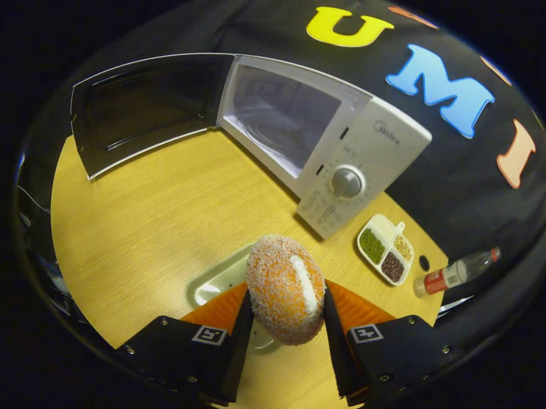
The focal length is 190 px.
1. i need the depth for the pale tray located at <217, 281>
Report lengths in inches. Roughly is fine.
It's about 8 inches away.
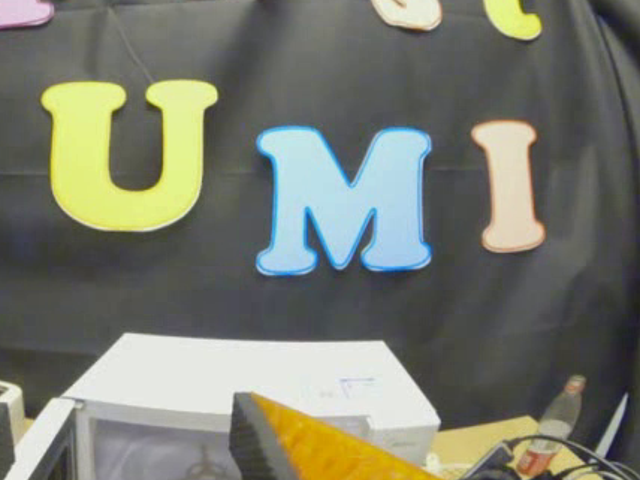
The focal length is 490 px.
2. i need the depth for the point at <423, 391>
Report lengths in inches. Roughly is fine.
It's about 39 inches away.
